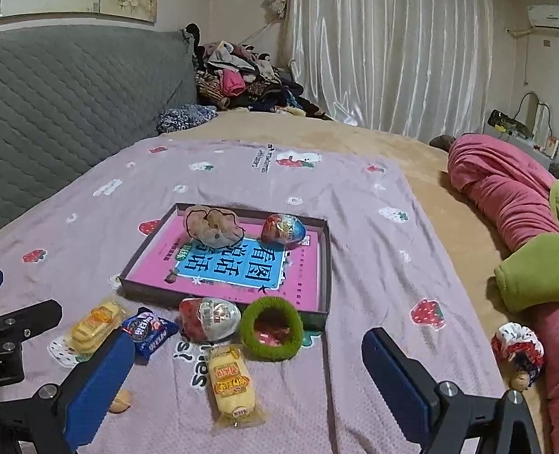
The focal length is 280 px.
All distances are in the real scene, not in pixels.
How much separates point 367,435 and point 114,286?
411 millimetres

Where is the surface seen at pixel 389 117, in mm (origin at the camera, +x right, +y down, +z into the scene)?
(1103, -1089, 2440)

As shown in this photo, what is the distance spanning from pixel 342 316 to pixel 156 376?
10.11 inches

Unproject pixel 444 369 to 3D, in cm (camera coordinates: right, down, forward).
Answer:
(22.6, 18.0, 28.6)

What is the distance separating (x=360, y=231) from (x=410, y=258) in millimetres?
116

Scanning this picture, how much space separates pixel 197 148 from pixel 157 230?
1.684 ft

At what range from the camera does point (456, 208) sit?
2.424ft

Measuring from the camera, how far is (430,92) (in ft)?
7.432

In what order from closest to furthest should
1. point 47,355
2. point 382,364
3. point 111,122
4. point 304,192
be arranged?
point 382,364
point 47,355
point 304,192
point 111,122

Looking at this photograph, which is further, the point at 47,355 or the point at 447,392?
the point at 47,355

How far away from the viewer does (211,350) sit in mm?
279

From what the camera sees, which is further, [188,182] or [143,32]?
[143,32]

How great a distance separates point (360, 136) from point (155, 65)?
44.36 inches

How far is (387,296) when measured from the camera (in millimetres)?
405

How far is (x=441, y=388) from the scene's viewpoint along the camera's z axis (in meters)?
0.066

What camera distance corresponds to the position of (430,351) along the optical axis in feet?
1.024

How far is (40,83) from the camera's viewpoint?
0.528 m

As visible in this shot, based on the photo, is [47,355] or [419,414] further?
[47,355]

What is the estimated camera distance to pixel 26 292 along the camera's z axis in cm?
31.0

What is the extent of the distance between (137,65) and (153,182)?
82.0 centimetres

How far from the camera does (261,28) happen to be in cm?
220.4

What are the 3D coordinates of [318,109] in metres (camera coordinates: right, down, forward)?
(0.346, -0.999, 2.194)

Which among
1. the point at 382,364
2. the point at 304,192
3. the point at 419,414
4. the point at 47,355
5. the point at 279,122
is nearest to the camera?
the point at 419,414
